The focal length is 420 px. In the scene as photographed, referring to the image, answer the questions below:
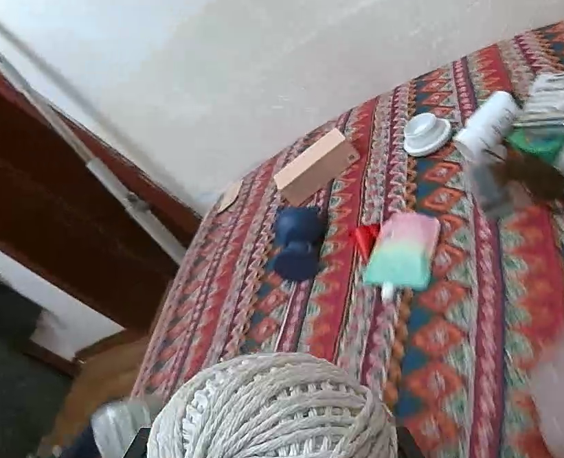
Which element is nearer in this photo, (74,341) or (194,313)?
(194,313)

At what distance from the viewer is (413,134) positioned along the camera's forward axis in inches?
21.08

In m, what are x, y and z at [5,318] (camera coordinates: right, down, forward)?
(-1.580, 0.428, 2.012)

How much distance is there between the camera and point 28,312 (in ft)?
6.72

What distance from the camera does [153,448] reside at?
8.8 centimetres

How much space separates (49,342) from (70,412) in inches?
18.36

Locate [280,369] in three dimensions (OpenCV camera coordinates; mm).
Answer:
(0, 33, 95)

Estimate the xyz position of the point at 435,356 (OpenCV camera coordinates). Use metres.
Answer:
(0.129, 0.102, 0.325)

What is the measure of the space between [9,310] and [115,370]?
28.72 inches

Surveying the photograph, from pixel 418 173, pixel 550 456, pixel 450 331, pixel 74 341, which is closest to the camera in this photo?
pixel 550 456

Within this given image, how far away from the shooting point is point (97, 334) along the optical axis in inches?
84.27

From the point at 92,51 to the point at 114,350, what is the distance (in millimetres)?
1849

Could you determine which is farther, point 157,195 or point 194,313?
point 157,195

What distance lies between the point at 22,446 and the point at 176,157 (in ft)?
7.56

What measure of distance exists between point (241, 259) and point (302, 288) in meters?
0.18

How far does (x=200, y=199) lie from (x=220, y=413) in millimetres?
1062

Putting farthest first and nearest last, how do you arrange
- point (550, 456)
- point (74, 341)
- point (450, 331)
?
point (74, 341) → point (450, 331) → point (550, 456)

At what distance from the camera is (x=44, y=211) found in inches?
65.83

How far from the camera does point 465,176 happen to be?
443 mm

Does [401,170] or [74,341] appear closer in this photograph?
[401,170]

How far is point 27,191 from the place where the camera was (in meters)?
1.61

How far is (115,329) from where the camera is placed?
78.82 inches

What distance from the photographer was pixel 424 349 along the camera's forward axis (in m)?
0.34
